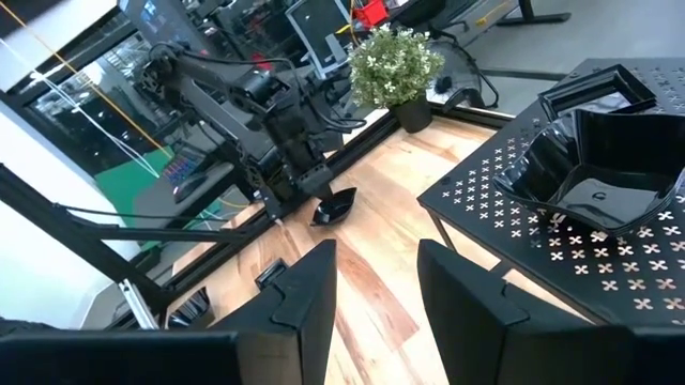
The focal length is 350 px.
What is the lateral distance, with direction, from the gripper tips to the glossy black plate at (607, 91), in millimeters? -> 199 millimeters to the right
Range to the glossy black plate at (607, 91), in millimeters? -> 281 millimeters
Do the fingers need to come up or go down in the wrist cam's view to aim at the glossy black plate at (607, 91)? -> Up
